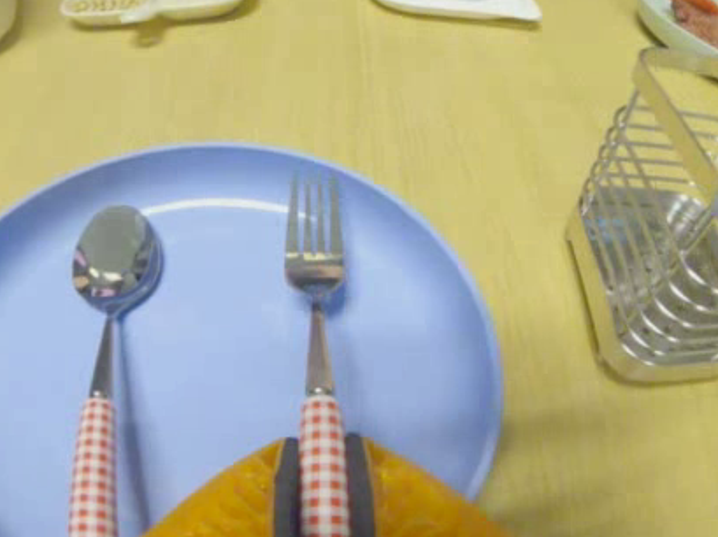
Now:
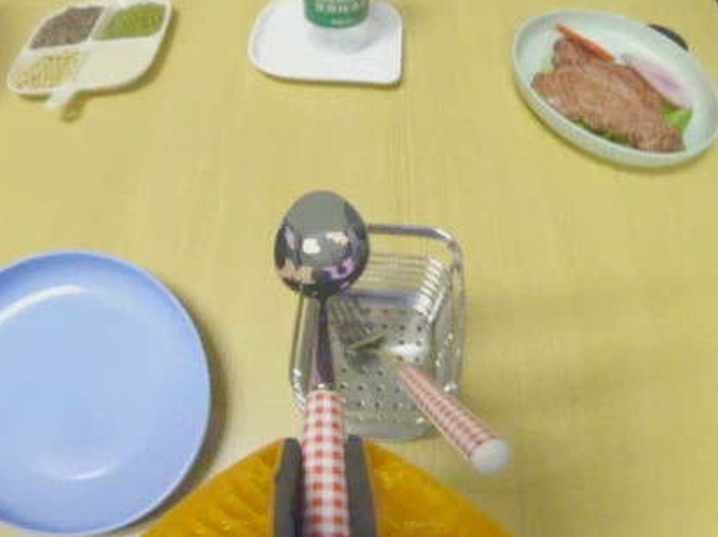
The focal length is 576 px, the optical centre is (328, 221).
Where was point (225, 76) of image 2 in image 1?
[331, 10]
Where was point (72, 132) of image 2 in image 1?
[147, 56]
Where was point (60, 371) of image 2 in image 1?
[172, 328]
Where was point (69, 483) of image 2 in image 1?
hidden
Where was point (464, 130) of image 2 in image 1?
[618, 67]
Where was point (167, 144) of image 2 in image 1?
[285, 67]
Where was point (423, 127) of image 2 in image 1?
[577, 62]
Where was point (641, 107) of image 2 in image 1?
out of view
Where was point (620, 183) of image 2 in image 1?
out of view
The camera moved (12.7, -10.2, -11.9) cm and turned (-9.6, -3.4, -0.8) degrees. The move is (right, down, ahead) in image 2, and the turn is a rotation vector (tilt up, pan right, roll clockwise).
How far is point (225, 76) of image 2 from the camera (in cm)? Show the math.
Same point in image 1: (331, 10)
Lens distortion: too large to triangulate
Estimated depth: about 50.4 cm
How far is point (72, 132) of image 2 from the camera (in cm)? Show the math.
Same point in image 1: (147, 56)
Lens distortion: too large to triangulate
Estimated depth: about 47.3 cm
